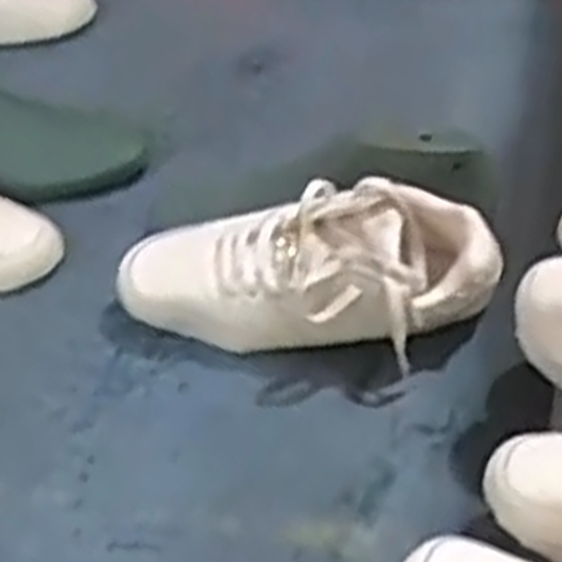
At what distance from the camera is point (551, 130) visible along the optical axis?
109.6cm

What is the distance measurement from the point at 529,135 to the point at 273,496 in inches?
19.24

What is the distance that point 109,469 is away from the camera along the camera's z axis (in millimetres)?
773

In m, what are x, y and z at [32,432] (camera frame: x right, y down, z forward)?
(-0.164, 0.100, 0.801)

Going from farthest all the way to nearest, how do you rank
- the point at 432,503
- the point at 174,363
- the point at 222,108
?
the point at 222,108, the point at 174,363, the point at 432,503

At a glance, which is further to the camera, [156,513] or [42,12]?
[42,12]

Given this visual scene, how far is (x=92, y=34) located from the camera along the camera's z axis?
1.116 metres

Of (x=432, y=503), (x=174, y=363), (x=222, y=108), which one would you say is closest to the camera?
(x=432, y=503)

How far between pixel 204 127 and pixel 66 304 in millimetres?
249

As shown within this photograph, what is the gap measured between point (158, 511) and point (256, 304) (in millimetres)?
145

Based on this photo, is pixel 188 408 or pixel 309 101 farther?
pixel 309 101

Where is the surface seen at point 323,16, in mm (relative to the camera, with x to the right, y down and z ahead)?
(39, -241, 1075)

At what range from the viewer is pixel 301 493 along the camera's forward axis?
2.444 feet

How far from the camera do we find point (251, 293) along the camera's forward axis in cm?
78.8

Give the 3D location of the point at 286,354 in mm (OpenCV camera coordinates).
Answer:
(4, 49, 813)

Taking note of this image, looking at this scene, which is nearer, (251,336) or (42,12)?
(251,336)

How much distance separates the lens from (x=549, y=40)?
3.722 feet

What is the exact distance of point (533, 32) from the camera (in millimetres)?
1132

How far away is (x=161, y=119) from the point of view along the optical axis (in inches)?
41.52

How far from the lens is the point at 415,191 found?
0.792 meters

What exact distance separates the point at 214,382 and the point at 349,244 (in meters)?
0.131

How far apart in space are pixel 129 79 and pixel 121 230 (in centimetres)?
22.2

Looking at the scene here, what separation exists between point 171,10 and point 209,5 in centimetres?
3.8
